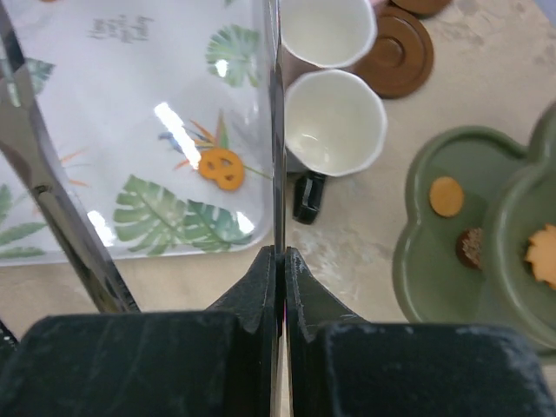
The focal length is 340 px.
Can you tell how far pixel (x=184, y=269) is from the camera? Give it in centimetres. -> 33.8 centimetres
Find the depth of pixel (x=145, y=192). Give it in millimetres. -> 335 millimetres
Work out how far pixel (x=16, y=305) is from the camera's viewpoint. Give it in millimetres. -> 313 millimetres
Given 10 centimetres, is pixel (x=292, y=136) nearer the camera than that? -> no
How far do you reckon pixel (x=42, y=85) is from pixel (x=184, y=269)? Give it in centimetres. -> 22.8 centimetres
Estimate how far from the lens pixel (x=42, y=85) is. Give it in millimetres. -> 330 millimetres
